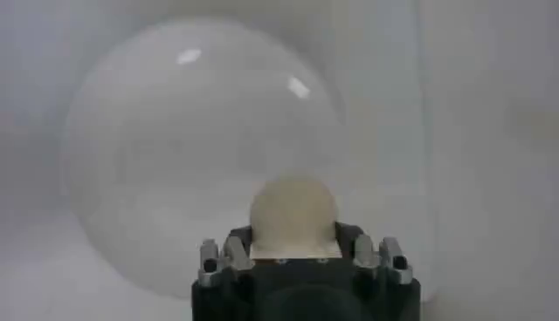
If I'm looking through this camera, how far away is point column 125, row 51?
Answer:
Around 29.6 centimetres.
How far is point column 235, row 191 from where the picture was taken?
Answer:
I'd estimate 35.0 centimetres.
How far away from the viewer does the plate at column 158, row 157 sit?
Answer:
Its depth is about 31.7 centimetres.
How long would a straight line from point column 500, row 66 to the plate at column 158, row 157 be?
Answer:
Approximately 40.7 centimetres.
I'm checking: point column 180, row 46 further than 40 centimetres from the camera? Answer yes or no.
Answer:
No.
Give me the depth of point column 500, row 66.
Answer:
It's 33.7 centimetres away.
